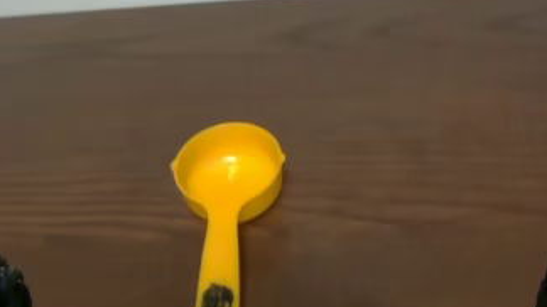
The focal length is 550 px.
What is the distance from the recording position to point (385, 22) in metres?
0.514

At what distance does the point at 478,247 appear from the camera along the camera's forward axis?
0.975ft

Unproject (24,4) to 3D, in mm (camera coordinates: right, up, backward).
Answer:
(-283, 170, -613)

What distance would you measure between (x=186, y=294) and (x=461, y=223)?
15.5 cm

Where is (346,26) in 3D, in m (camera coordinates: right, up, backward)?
(0.071, 0.123, -0.516)

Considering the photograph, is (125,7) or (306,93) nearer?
(306,93)

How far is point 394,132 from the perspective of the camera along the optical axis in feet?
1.251

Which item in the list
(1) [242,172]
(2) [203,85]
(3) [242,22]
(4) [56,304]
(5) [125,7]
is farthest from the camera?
(5) [125,7]

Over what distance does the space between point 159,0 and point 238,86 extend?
0.724 ft

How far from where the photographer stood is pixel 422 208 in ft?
1.059

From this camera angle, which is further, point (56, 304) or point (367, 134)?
point (367, 134)

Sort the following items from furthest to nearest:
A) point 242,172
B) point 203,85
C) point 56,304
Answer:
point 203,85, point 242,172, point 56,304

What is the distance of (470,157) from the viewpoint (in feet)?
1.158

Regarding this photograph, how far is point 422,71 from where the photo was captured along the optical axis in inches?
17.30

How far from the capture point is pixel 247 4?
1.900ft

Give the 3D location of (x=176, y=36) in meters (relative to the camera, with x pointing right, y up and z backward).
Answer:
(-0.096, 0.116, -0.535)

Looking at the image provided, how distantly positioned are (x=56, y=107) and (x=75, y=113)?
2.4 cm

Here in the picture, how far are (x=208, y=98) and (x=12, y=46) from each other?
252 mm

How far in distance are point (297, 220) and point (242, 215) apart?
33 mm

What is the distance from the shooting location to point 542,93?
400 mm

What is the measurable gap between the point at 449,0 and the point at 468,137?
0.749 ft

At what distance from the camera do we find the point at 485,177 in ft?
1.108

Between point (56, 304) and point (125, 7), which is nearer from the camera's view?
point (56, 304)
